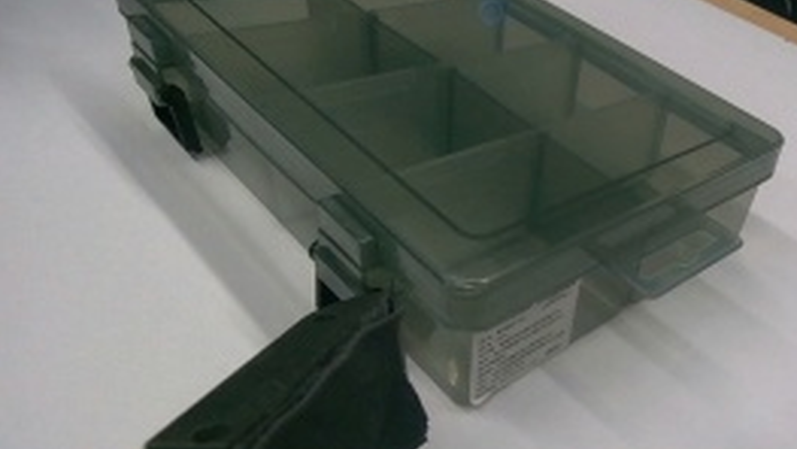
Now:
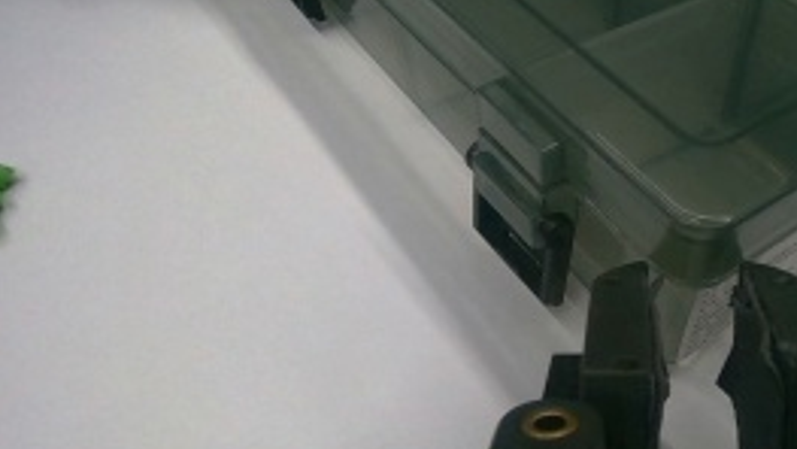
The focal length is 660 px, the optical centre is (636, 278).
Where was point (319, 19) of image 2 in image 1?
[197, 151]
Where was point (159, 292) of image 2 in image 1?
[31, 363]
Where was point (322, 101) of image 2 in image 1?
[195, 215]
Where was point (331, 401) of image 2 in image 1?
hidden
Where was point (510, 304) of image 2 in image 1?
hidden
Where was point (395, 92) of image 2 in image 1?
[259, 208]
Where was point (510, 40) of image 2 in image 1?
[344, 167]
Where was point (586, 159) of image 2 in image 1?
[392, 247]
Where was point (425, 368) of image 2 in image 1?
hidden
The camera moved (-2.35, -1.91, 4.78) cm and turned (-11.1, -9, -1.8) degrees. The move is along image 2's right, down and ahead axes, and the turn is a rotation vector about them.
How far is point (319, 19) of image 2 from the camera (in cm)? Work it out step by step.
In image 1: (197, 151)
Lens distortion: small
Corrected for the turn = (197, 151) rotated by (11.1, 9, 1.8) degrees = (320, 17)
Shift in y = 17 - 19 = -2 px, too small to triangulate
Depth by eye ~ 18.4 cm
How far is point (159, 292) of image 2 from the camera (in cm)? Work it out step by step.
In image 1: (31, 363)
Lens distortion: small
Corrected for the turn = (31, 363) rotated by (11.1, 9, 1.8) degrees = (200, 217)
Shift in y = 217 - 292 = -75 px
Pixels from centre = 217 - 278 = -61 px
Depth = (focal length * move down - pixels from centre * move ahead) / shift = (660 * (-1.91) - (-61) * 4.78) / (-75) = (-1260.6 - (-291.58)) / (-75) = -969.02 / (-75) = 12.9 cm
